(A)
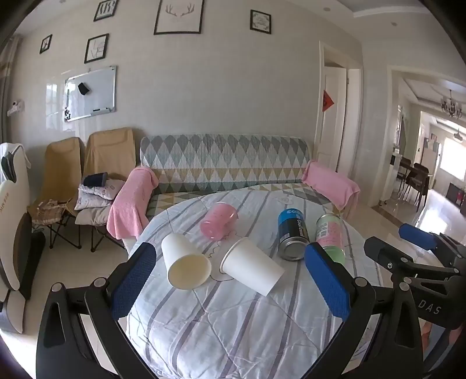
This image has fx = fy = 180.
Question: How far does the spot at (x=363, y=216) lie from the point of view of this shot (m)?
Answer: 1.85 m

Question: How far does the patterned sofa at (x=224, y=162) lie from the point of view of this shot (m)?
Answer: 1.46 m

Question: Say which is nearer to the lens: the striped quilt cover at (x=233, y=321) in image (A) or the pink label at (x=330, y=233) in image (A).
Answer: the striped quilt cover

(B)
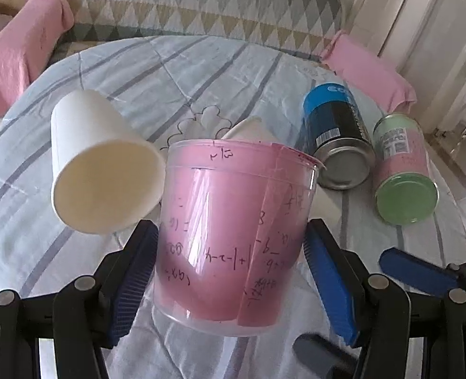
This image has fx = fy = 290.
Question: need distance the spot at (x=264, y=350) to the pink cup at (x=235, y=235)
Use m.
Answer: 0.10 m

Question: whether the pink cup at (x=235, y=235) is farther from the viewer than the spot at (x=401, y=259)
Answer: nope

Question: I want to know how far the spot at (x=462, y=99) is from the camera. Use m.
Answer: 2.04 m

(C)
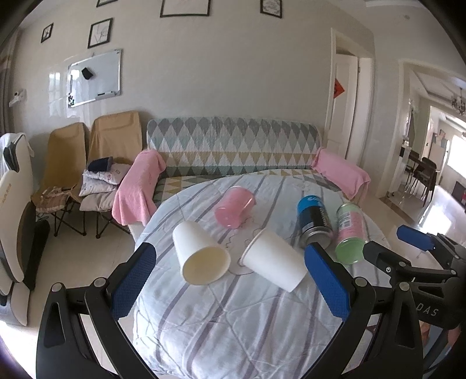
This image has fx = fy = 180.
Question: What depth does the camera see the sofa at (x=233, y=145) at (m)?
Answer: 1.39 m

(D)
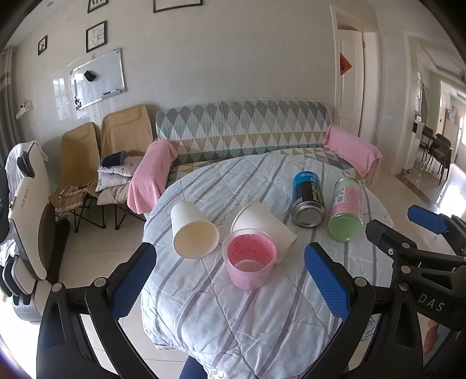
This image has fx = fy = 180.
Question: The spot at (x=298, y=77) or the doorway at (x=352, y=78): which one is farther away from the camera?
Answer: the doorway at (x=352, y=78)

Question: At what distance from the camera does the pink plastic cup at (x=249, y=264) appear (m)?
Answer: 0.26 m

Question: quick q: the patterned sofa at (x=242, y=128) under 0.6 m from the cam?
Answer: nope

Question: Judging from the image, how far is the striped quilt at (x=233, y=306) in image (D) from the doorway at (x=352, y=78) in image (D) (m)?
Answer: 3.05 m

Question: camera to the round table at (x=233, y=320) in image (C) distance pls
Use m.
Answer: 0.19 m

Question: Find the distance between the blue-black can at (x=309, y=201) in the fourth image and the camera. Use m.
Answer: 0.28 m

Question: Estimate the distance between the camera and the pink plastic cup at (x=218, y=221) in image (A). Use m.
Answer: 0.36 m

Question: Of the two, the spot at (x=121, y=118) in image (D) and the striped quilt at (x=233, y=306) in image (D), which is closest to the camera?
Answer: the striped quilt at (x=233, y=306) in image (D)

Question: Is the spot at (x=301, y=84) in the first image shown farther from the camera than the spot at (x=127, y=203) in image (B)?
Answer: yep

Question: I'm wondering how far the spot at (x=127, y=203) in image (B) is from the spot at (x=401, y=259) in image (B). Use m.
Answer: 0.18 m

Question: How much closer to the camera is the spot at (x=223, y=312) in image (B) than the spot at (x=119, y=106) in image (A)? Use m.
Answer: 1.11 m

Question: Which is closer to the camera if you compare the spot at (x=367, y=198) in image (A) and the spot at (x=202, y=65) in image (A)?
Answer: the spot at (x=202, y=65) in image (A)

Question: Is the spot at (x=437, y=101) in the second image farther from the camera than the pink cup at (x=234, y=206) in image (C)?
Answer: yep

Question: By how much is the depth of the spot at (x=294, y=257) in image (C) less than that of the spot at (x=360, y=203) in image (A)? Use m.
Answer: 1.97 m

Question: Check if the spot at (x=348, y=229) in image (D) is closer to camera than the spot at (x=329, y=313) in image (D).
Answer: nope

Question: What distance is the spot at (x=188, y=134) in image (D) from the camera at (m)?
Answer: 1.31 m

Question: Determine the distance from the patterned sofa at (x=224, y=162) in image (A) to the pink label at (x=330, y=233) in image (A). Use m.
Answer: 1.22 m

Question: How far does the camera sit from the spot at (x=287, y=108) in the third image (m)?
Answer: 1.54 m

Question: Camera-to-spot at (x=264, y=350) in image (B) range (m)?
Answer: 0.15 m

